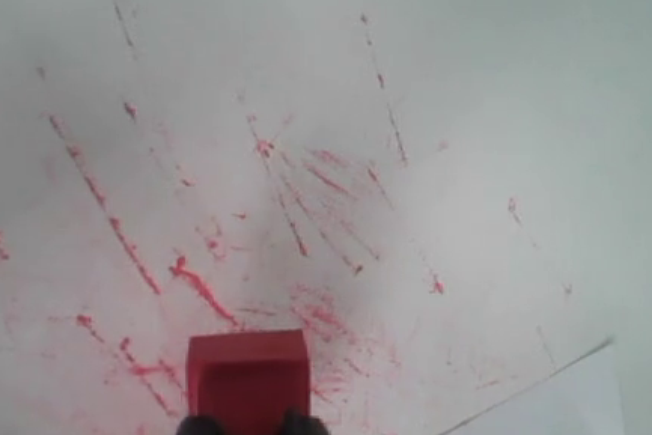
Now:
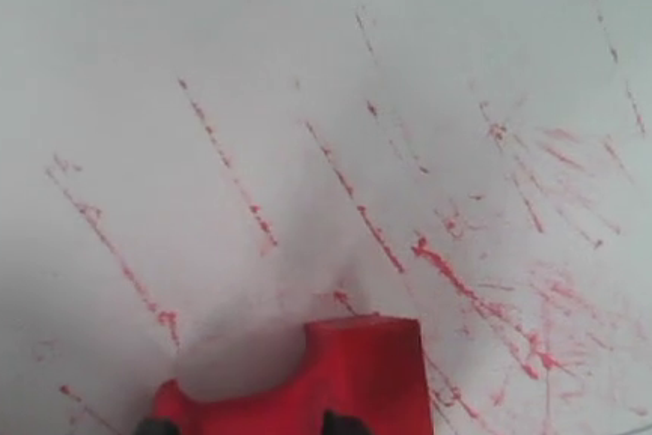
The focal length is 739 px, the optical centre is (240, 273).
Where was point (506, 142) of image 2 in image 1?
[273, 160]
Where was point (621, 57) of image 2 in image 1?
[387, 84]
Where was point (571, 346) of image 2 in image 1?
[329, 373]
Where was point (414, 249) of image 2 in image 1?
[172, 268]
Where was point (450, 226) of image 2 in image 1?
[212, 246]
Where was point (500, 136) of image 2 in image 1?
[267, 153]
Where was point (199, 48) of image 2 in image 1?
out of view
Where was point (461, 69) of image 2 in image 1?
[229, 78]
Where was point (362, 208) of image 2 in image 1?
[114, 221]
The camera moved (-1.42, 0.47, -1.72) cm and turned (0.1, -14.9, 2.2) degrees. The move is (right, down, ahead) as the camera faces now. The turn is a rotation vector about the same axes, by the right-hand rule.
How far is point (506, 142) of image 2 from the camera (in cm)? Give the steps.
In image 1: (273, 160)
Lens distortion: small
With the camera's turn undone = (273, 160) rotated by (-0.1, 14.9, -2.2) degrees = (468, 151)
Parallax in x = 468 - 506 = -38 px
Pixels from centre = 468 - 240 = 228 px
Depth = (focal length * move right - pixels from centre * move ahead) / parallax = (739 * (-1.42) - 228 * (-1.72)) / (-38) = (-1049.38 - (-392.16)) / (-38) = -657.22 / (-38) = 17.3 cm
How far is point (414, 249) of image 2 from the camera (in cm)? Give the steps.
In image 1: (172, 268)
Lens distortion: small
With the camera's turn undone = (172, 268) rotated by (-0.1, 14.9, -2.2) degrees = (365, 268)
Parallax in x = 365 - 414 = -49 px
Pixels from centre = 365 - 240 = 125 px
Depth = (focal length * move right - pixels from centre * move ahead) / parallax = (739 * (-1.42) - 125 * (-1.72)) / (-49) = (-1049.38 - (-215)) / (-49) = -834.38 / (-49) = 17.0 cm
